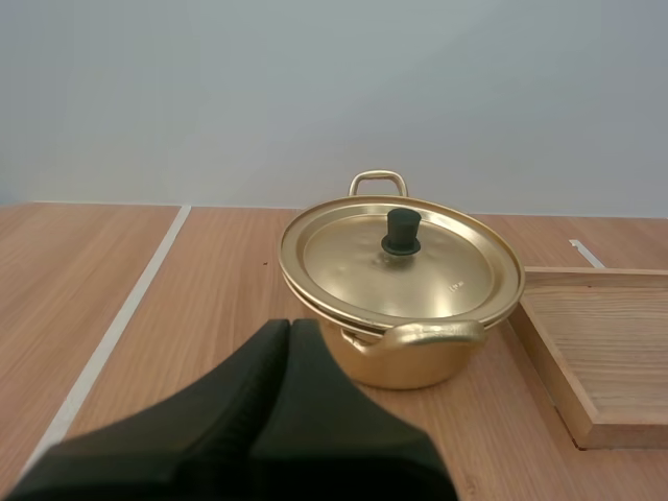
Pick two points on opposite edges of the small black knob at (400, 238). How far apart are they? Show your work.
Actual size ~ 3.2 cm
Endpoints: (400, 256), (402, 208)
Size in the image = sqrt((402 - 400)**2 + (256 - 208)**2) = 48 px
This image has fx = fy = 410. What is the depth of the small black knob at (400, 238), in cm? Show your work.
Depth = focal length * actual size / size in the image = 410 * 3.2 / 48 = 27.3 cm
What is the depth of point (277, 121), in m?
0.434
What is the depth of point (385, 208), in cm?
34.6
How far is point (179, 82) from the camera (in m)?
0.407
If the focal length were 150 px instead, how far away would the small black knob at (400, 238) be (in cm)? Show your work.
Depth = focal length * actual size / size in the image = 150 * 3.2 / 48 = 10.0 cm
